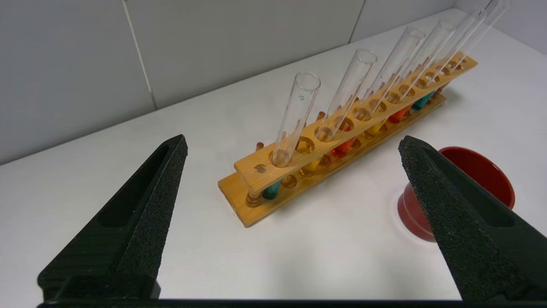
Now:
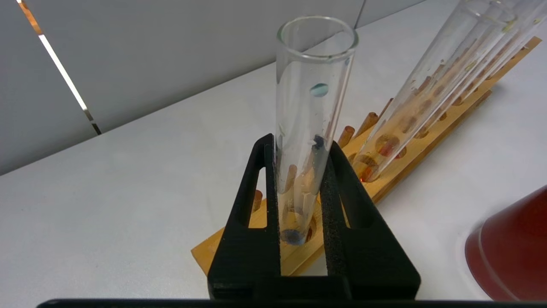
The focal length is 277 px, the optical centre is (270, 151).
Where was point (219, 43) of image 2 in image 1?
[243, 51]
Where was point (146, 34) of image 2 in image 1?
[196, 44]
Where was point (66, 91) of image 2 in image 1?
[143, 78]
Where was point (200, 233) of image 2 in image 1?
[223, 175]
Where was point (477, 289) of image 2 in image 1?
[401, 224]
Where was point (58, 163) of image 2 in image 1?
[132, 125]
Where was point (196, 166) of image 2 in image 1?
[222, 134]
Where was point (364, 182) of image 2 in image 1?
[323, 141]
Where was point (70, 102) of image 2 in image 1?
[144, 85]
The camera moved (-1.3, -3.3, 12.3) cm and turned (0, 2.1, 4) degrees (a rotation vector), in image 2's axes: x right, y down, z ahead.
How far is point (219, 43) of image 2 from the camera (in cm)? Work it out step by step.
In image 1: (243, 51)
Lens distortion: small
With the camera's turn undone = (243, 51) rotated by (0, -2.1, -4) degrees = (226, 53)
Parallax in y = 53 − 43 = 10 px
Pixels from centre = 53 − 151 = -98 px
Depth = (focal length × move down − pixels from centre × move ahead) / parallax = (277 × (-3.3) − (-98) × 12.3) / 10 = (-914.1 − (-1205.4)) / 10 = 291.3 / 10 = 29.1 cm
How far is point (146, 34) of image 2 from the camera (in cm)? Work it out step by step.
In image 1: (196, 44)
Lens distortion: small
With the camera's turn undone = (196, 44) rotated by (0, -2.1, -4) degrees = (178, 49)
Parallax in x = 178 − 146 = 32 px
Pixels from centre = 178 − 270 = -92 px
Depth = (focal length × move right − pixels from centre × move ahead) / parallax = (277 × (-1.3) − (-92) × 12.3) / 32 = (-360.1 − (-1131.6)) / 32 = 771.5 / 32 = 24.1 cm
